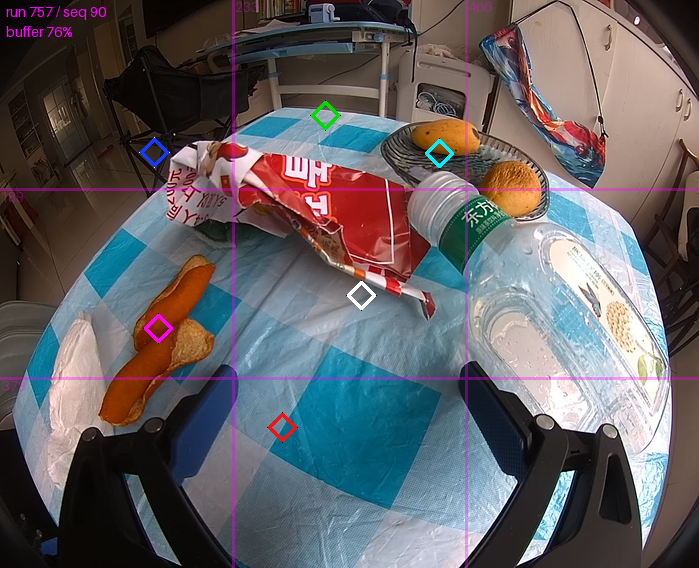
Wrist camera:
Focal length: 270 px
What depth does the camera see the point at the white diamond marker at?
about 13.6 centimetres

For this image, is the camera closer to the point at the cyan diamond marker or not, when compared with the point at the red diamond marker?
no

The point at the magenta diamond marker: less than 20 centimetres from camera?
yes

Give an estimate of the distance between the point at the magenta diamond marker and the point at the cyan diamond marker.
about 25.2 centimetres

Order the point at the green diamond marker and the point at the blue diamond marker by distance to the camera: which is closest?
the point at the green diamond marker

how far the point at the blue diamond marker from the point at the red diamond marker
about 200.8 centimetres

